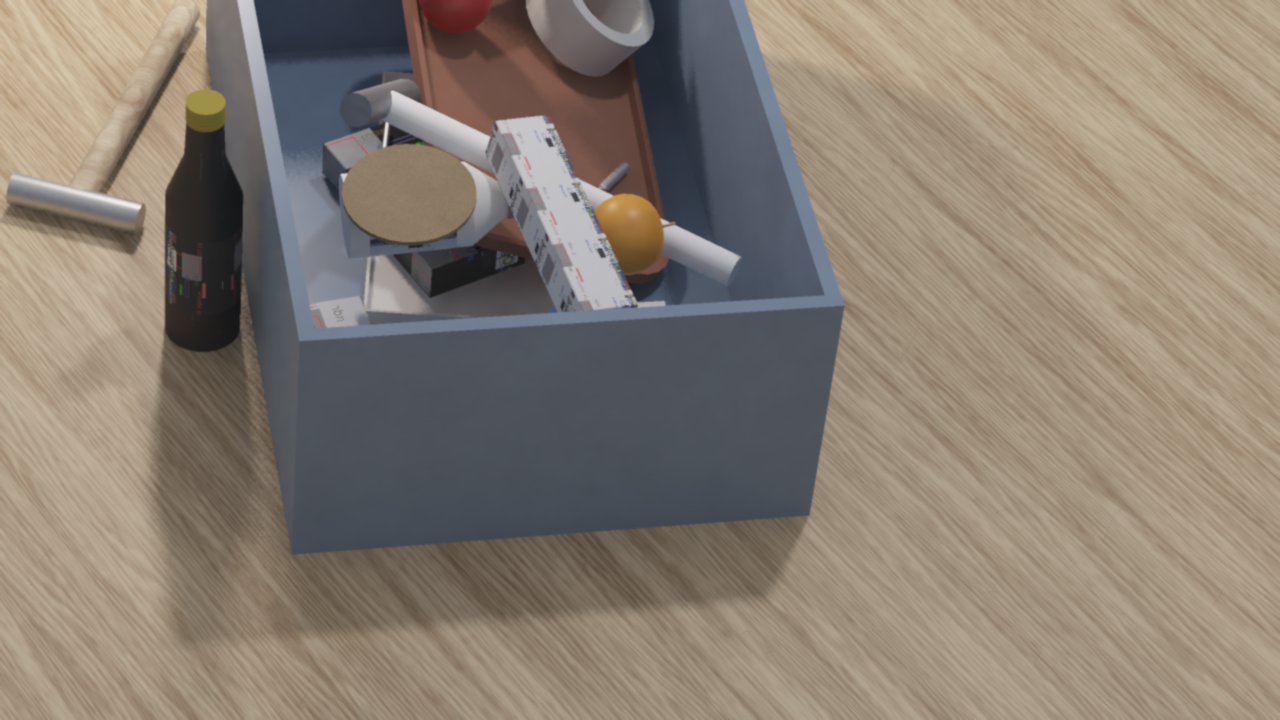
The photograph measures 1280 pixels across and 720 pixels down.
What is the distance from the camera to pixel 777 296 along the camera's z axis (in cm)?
300.2

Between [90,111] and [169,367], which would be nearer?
[169,367]

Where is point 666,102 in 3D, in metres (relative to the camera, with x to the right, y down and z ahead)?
(0.023, -0.221, 3.340)

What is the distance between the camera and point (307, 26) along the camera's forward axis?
3.329 m

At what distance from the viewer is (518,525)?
2.944 meters

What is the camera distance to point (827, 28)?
3.438 metres

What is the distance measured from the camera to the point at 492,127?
317.0 centimetres

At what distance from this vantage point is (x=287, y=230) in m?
2.853

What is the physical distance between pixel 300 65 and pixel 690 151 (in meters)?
0.346

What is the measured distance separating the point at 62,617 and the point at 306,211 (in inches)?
19.14

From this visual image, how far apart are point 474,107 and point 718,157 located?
7.98 inches

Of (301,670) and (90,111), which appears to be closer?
(301,670)

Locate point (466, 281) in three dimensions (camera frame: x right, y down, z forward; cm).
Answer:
(-14.0, -6.3, 314.1)

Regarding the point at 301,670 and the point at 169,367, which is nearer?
the point at 301,670

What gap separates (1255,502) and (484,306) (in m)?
0.631

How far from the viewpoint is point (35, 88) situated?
10.778ft

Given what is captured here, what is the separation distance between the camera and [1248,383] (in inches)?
124.01
